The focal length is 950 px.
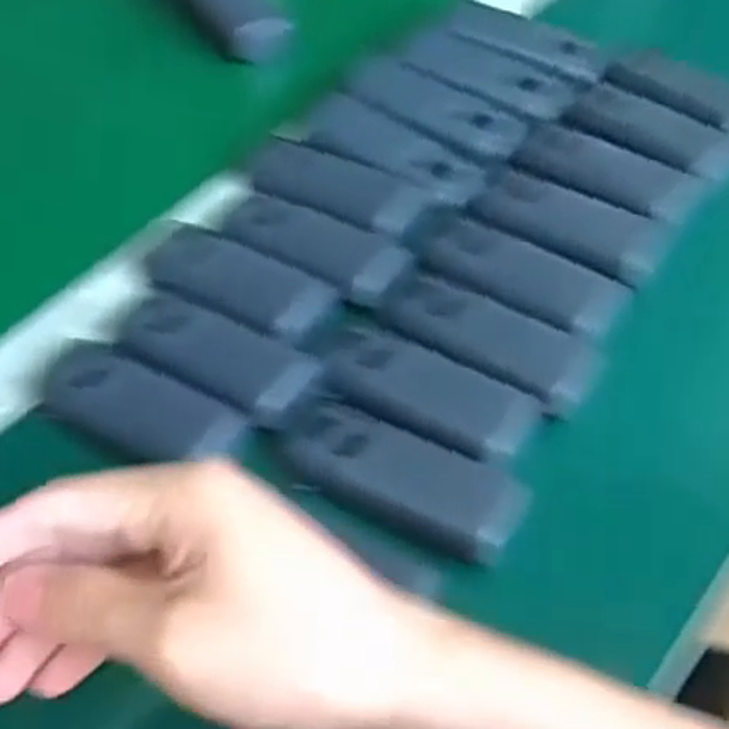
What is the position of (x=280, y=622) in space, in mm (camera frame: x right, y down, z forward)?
(-23, 71, 261)

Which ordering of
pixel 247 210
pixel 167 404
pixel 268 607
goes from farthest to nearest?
pixel 247 210 → pixel 167 404 → pixel 268 607

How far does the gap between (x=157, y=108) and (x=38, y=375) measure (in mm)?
571

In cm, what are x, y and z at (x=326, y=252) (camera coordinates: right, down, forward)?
(-2.0, -5.8, 49.2)

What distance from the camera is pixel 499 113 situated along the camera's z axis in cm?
56.1

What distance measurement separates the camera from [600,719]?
0.889 ft

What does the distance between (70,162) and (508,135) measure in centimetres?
53.8

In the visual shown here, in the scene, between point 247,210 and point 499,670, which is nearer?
point 499,670

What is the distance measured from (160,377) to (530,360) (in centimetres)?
17.3

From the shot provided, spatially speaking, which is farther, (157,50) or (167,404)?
(157,50)

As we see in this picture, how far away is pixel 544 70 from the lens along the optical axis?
23.14 inches

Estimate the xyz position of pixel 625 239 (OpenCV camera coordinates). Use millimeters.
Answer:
(136, -65, 498)

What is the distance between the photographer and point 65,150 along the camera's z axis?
927 millimetres

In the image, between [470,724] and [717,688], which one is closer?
[470,724]

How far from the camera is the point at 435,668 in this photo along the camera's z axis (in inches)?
10.53

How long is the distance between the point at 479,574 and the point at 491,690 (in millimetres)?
137

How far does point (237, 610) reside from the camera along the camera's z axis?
0.851ft

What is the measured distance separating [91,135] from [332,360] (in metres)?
0.597

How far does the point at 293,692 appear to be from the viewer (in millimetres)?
256

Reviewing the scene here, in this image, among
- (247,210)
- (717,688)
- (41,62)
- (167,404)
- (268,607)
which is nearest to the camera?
(268,607)

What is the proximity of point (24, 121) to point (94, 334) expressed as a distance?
0.524m

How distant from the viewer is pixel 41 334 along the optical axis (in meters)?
0.466

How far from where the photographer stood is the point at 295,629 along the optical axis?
10.30 inches
